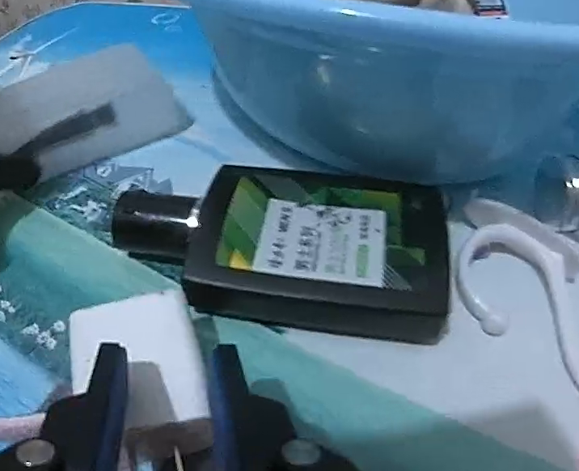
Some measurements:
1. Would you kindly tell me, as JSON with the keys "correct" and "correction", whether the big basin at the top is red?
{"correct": false, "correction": "The big basin at the top is blue."}
2. How far into the scene is the picture-printed table seen at (336, 395), counting from the camera in inches? Format: JSON
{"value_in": 6.0}
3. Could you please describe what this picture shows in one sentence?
A dark bottle with a green and white label lies on a colourful printed surface near a blue basin, a white hook-shaped item and a white block between two gripper fingers.
4. Does the point seen at (86, 103) appear deeper in the image than the white hook seen at (566, 321)? Format: JSON
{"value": true}
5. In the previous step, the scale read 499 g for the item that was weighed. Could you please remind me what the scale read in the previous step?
The scale read 499 g.
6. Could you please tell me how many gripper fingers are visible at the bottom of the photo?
There are two gripper fingers visible.
7. whats closer to the camera the point seen at (142, 362) or the black flat bottle seen at (320, 241)
Format: JSON
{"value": "point seen at (142, 362)"}
